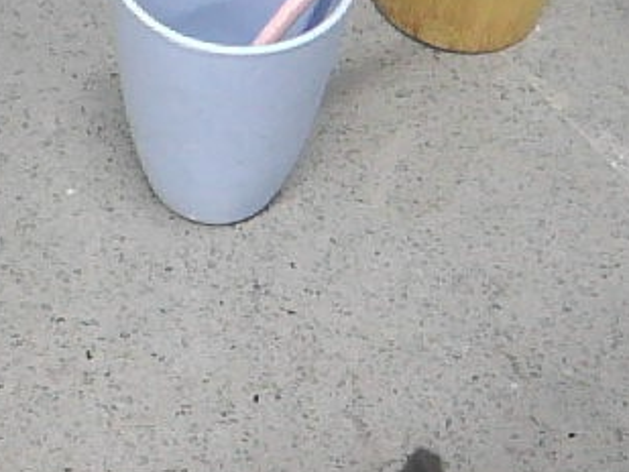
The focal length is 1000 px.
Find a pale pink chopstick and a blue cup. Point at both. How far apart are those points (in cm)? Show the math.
Pale pink chopstick: at (279, 21), depth ≈ 31.8 cm
Blue cup: at (220, 108), depth ≈ 31.5 cm
Offset in the image plane ≈ 3.4 cm
Depth offset = 31.8 - 31.5 = 0.3 cm
Total distance = √(offset in the image plane² + depth offset²) = √(3.4² + 0.3²) = 3.4 cm
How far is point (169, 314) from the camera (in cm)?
37.0
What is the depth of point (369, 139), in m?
0.420
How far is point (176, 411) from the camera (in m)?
0.351
